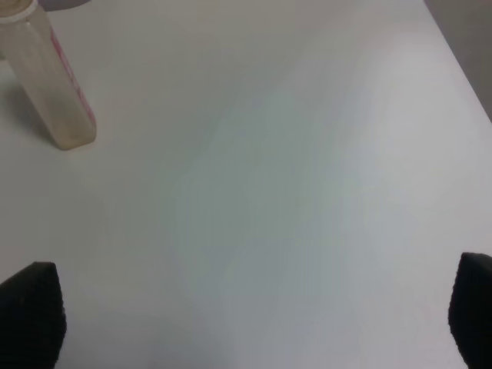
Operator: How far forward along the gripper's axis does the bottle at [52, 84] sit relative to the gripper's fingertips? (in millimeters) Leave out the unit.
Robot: 281
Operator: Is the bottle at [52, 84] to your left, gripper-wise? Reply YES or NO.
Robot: YES
